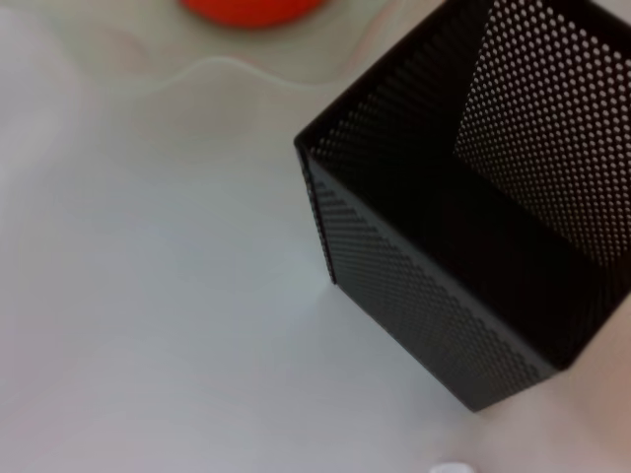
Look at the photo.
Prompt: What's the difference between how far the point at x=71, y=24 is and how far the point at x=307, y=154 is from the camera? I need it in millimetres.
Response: 159 millimetres

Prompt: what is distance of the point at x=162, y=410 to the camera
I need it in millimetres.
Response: 216 millimetres

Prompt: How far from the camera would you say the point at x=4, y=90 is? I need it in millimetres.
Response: 277 millimetres

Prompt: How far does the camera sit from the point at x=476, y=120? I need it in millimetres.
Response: 204 millimetres

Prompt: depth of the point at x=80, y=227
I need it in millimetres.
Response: 246 millimetres

